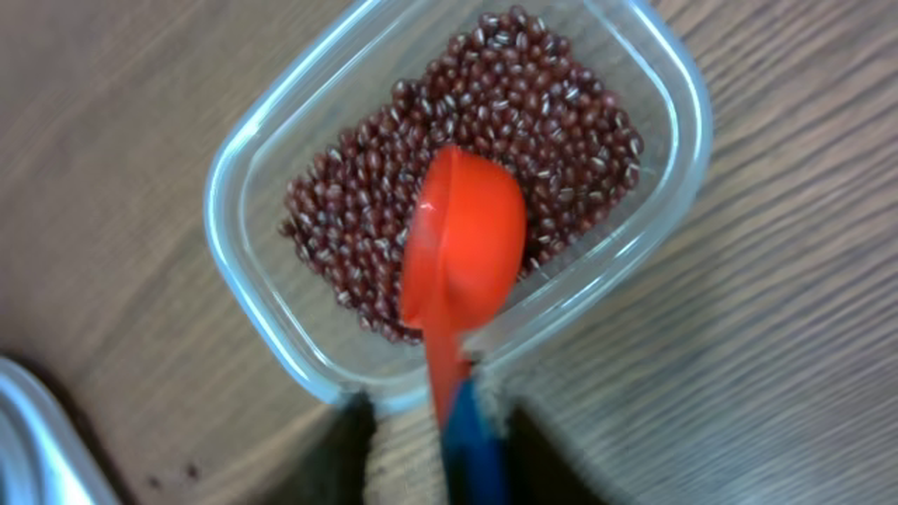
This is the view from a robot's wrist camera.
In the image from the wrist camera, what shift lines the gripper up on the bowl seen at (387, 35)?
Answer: left: 2.0 centimeters, up: 7.3 centimeters
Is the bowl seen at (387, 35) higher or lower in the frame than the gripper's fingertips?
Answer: higher
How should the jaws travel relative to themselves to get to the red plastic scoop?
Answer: right: 0.6 centimeters, up: 1.4 centimeters, forward: 4.3 centimeters
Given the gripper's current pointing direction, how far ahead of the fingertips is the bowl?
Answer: 10.0 centimeters
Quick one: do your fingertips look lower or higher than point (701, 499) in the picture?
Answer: higher
